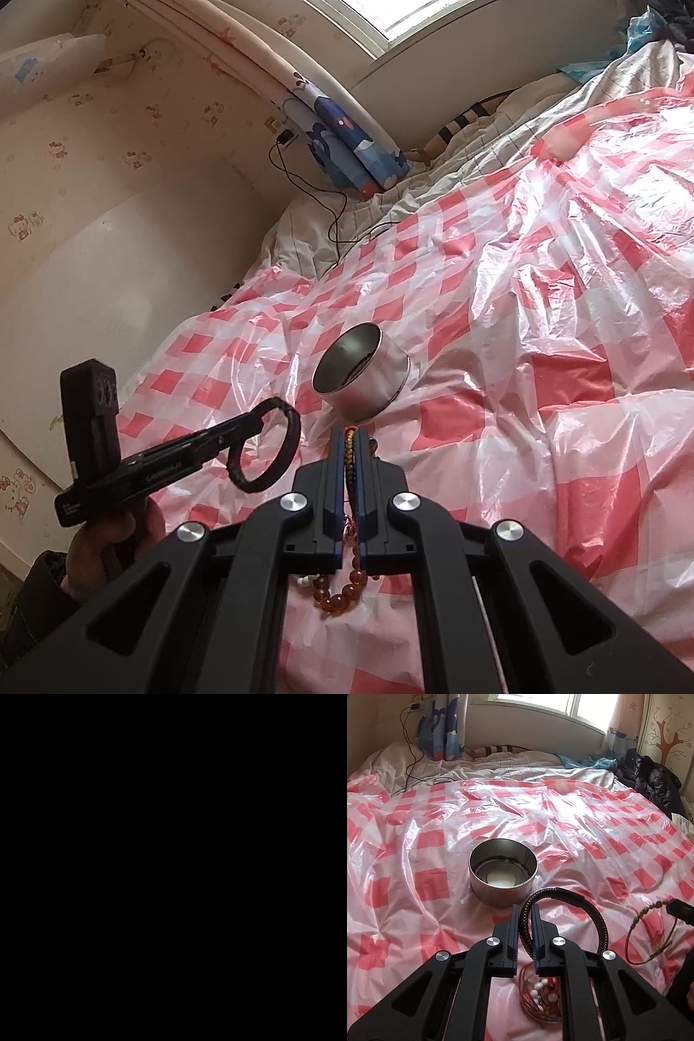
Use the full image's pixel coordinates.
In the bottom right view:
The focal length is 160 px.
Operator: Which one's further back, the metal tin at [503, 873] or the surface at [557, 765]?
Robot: The surface at [557, 765].
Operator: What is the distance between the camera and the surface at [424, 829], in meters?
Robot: About 0.307 meters.
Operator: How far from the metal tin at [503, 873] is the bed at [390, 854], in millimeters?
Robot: About 227 millimeters.
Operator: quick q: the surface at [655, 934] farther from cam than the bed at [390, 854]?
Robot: No.
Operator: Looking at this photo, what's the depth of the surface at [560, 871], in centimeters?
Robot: About 27.9 centimeters.
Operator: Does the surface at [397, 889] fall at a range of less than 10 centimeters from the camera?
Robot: No.
